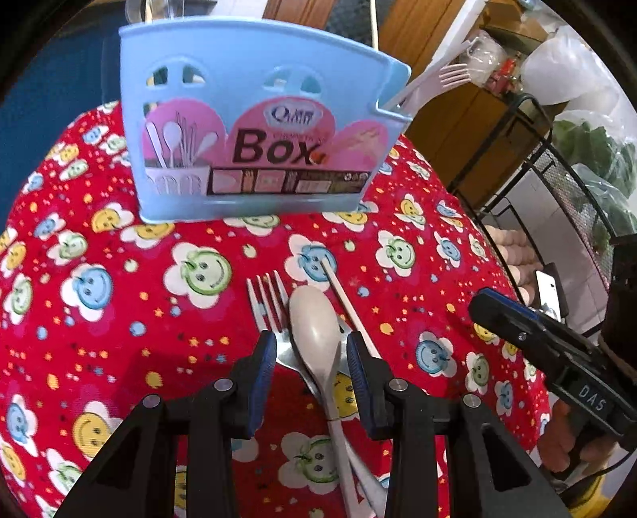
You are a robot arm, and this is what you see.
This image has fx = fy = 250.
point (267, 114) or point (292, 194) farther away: Point (292, 194)
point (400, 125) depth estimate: 152 millimetres
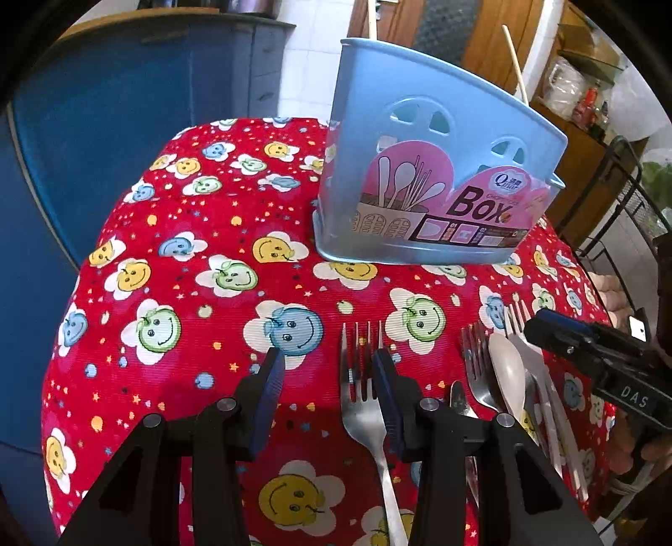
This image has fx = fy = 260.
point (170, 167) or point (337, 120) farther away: Point (170, 167)
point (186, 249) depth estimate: 167 millimetres
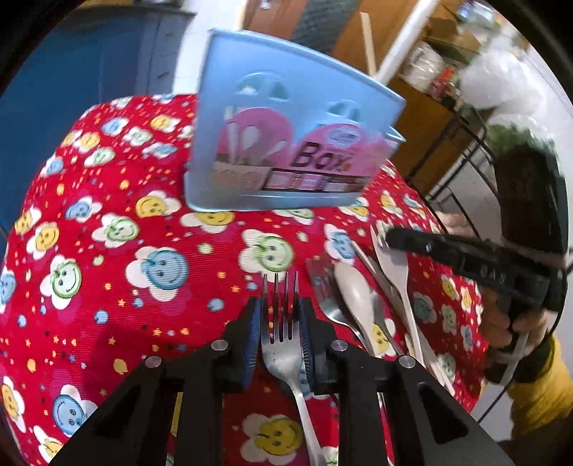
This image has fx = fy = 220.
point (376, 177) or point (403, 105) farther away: Point (376, 177)
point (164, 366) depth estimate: 64 millimetres
